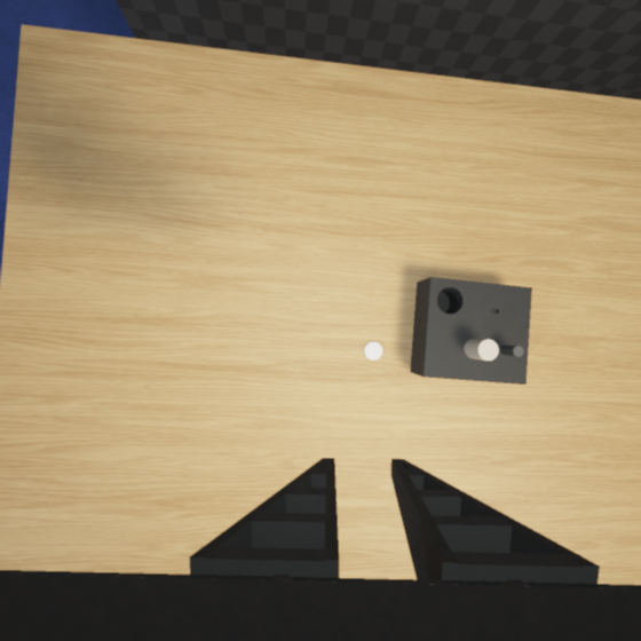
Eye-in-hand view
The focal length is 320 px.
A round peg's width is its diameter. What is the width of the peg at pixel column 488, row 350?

1.9 cm.

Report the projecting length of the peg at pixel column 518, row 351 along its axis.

1.9 cm.

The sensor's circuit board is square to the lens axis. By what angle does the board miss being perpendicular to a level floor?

84 degrees.

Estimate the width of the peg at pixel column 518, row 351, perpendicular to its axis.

1.0 cm.

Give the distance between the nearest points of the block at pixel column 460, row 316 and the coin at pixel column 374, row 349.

3.2 cm.

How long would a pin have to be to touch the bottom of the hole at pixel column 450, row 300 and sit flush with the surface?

2.7 cm.

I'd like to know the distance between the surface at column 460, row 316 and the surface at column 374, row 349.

9.0 cm.

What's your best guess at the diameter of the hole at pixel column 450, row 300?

2.7 cm.

